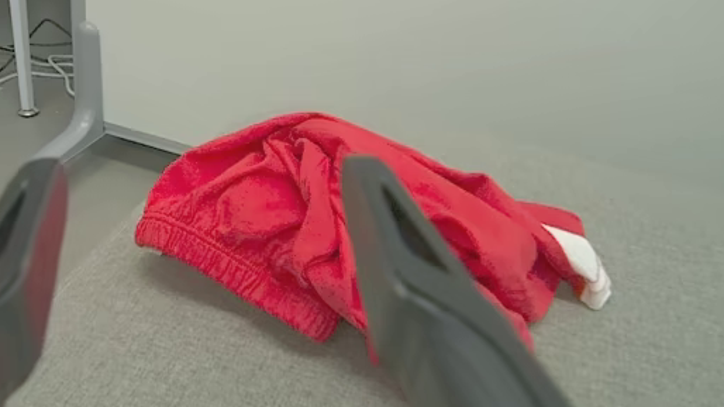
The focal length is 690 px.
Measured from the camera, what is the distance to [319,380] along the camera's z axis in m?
0.31

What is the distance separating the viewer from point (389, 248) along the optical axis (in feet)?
0.29

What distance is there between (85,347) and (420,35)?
0.64 meters

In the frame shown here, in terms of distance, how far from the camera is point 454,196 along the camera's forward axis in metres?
0.35

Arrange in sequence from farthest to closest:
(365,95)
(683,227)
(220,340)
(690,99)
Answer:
(365,95) → (690,99) → (683,227) → (220,340)

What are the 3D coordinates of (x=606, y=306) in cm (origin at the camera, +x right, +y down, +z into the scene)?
(11.8, 5.0, 38.0)

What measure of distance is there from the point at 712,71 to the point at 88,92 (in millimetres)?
825

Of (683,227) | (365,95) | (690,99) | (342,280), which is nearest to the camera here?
(342,280)

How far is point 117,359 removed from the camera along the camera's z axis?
1.019ft

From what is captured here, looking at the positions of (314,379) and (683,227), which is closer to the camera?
(314,379)

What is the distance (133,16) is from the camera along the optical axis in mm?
946

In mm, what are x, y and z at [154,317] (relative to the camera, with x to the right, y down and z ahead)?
(-103, 57, 335)

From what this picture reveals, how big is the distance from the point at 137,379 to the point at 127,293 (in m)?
0.06

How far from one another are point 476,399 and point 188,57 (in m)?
0.95

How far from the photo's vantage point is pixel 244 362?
317 mm

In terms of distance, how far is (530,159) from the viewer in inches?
20.82

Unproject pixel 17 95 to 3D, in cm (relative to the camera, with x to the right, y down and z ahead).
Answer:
(-70.4, -21.6, 129.9)

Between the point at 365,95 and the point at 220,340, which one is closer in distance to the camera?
the point at 220,340

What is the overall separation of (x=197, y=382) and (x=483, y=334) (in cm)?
25.1

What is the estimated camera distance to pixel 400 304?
0.08 meters

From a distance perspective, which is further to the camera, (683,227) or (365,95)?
(365,95)

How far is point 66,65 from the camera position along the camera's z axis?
4.640 feet
